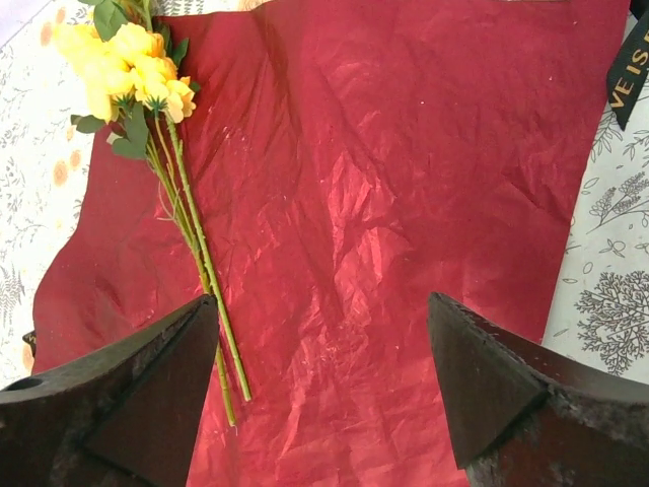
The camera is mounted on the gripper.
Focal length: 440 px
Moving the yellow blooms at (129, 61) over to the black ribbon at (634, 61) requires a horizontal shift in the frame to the right.
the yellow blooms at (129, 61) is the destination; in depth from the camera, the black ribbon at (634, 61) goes farther
